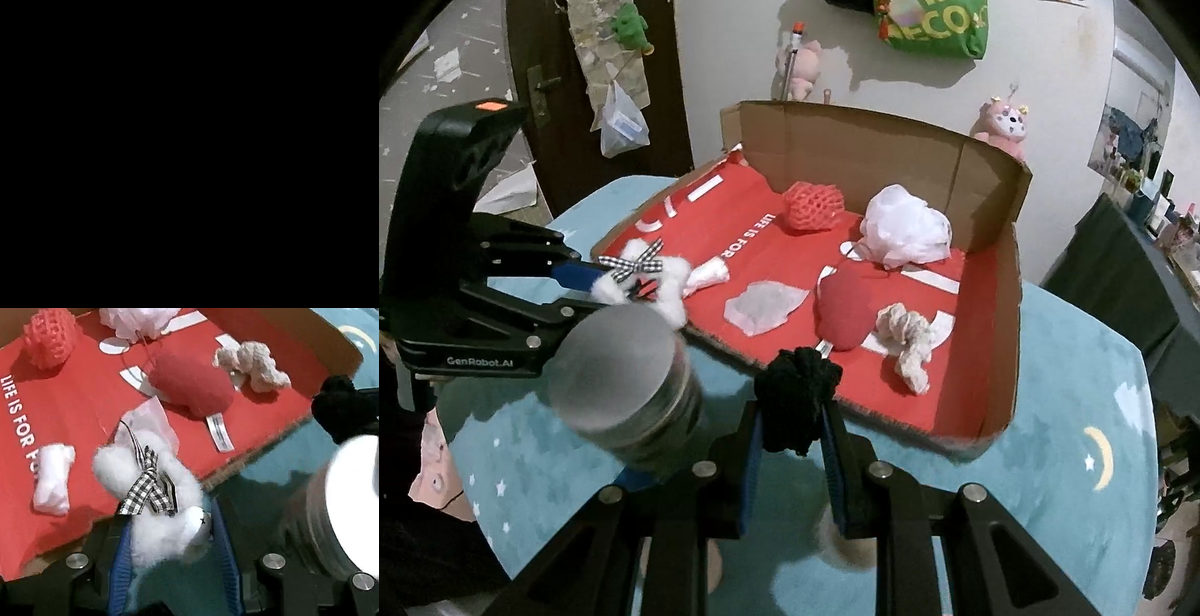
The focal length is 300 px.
<question>Tell me how far into the scene the white plush at pixel (x=161, y=509) sits, measured from the camera. Answer in millimetres. Use a full sentence.</question>
<answer>The depth at the white plush at pixel (x=161, y=509) is 106 mm.</answer>
<question>Tell me how far into the scene the surface at (x=112, y=579) sits, measured from the camera. Answer in millimetres. Use a full sentence.</question>
<answer>The depth at the surface at (x=112, y=579) is 77 mm.</answer>
<question>Tell me how far into the scene the surface at (x=350, y=394) sits, measured from the camera. Answer in millimetres. Use a full sentence.</question>
<answer>The depth at the surface at (x=350, y=394) is 145 mm.</answer>
<question>Tell me how far into the scene the surface at (x=217, y=324) sits, measured from the camera. Answer in millimetres. Use a full sentence.</question>
<answer>The depth at the surface at (x=217, y=324) is 327 mm.</answer>
<question>Tell me how far into the scene the surface at (x=99, y=497) sits, measured from the camera. Answer in millimetres. Use a full sentence.</question>
<answer>The depth at the surface at (x=99, y=497) is 206 mm.</answer>
<question>Tell me how far into the scene the surface at (x=75, y=542) sits, measured from the camera. Answer in millimetres. Use a full sentence.</question>
<answer>The depth at the surface at (x=75, y=542) is 182 mm.</answer>
